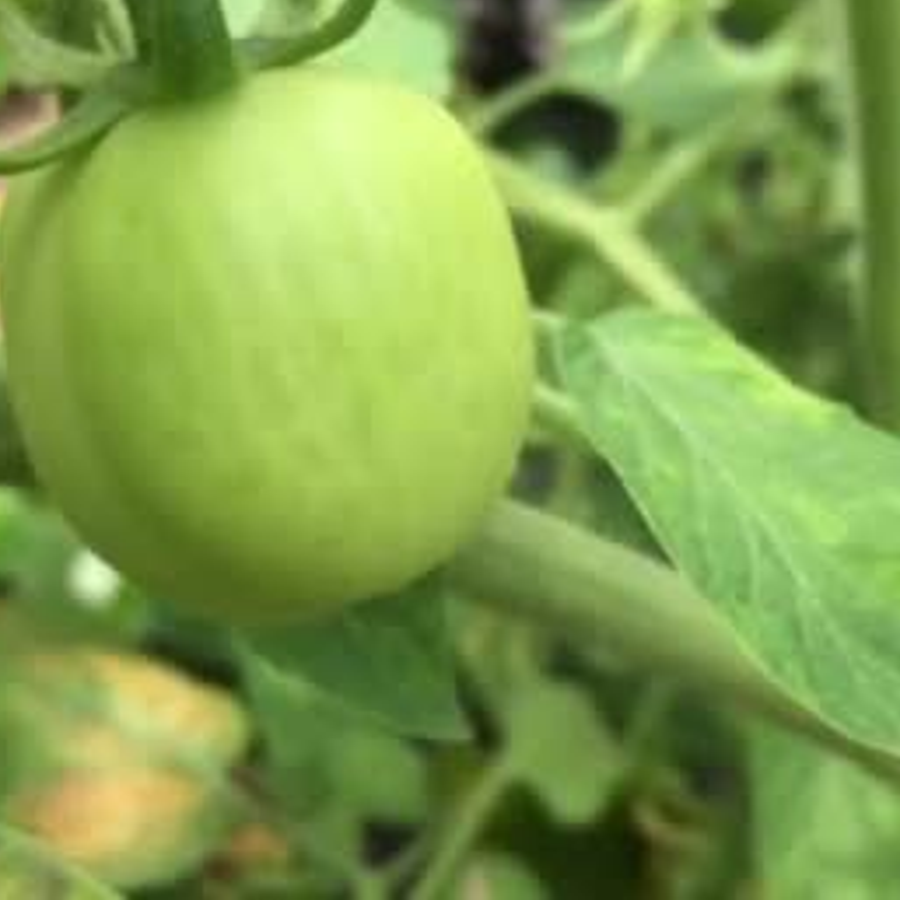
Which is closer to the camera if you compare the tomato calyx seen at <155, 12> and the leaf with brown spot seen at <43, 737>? tomato calyx
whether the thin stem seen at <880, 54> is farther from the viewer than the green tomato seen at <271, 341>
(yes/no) yes
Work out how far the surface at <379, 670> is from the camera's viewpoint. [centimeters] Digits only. 34.4
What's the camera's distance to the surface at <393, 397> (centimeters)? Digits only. 30.2
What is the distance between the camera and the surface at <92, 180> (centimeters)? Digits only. 30.0
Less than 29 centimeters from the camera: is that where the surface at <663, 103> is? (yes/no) no
